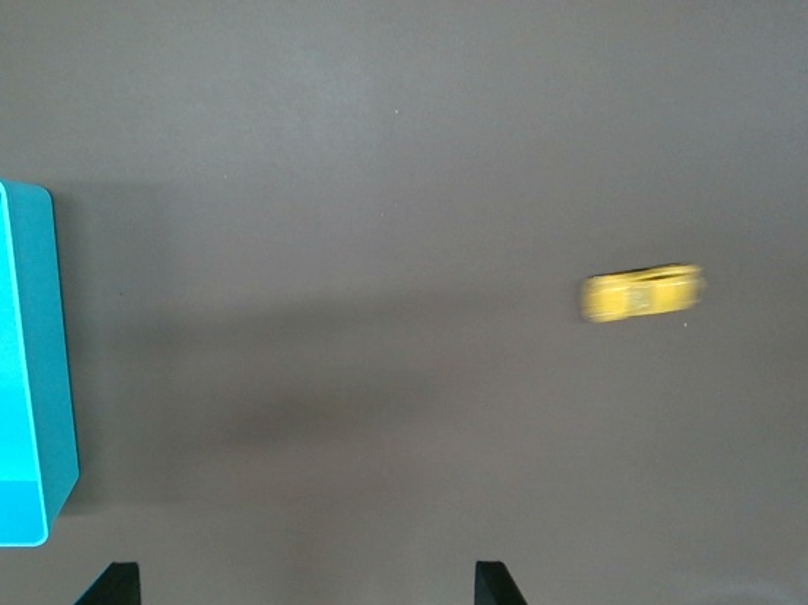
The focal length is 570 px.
Prompt: If air were blown at the yellow beetle car from the outside inward toward the photo's middle, which way would the yellow beetle car be pushed, right or left?
Response: left

Prompt: Pushing the yellow beetle car from its right side in the image, would it travel toward the middle or the edge of the photo?
Response: the middle

